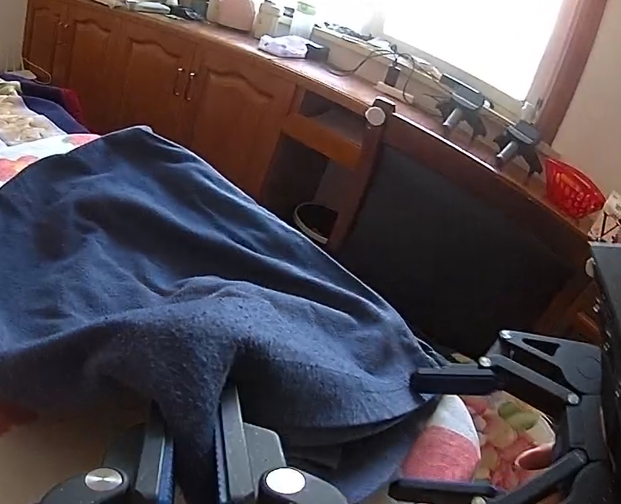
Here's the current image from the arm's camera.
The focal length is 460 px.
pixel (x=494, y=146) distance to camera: 131 centimeters
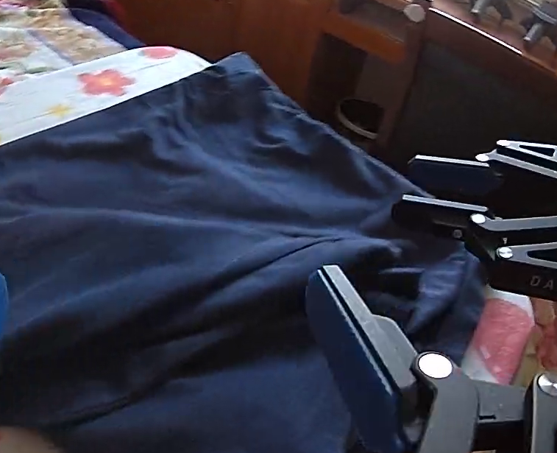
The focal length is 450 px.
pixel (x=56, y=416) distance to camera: 17 centimeters
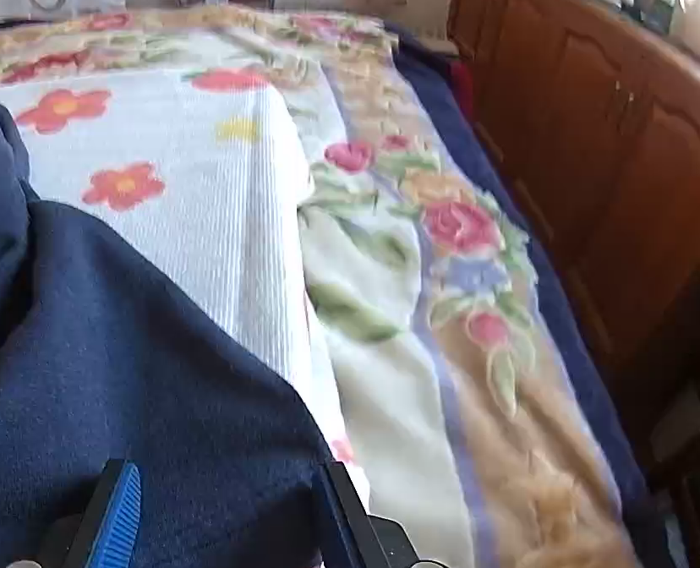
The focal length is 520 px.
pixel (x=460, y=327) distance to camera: 46 centimeters
